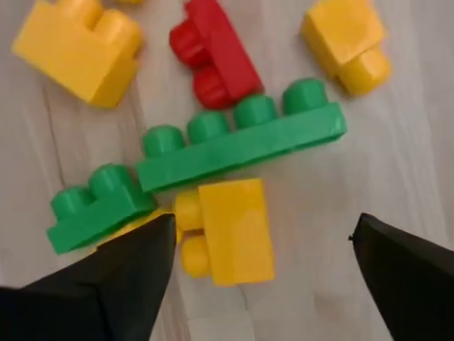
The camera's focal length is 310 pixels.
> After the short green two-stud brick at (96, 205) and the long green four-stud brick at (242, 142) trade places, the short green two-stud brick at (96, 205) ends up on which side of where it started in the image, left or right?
right
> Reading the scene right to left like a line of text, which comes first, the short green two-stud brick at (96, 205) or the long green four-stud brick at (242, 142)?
the long green four-stud brick
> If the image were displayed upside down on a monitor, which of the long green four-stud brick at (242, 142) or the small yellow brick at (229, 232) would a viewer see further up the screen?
the small yellow brick
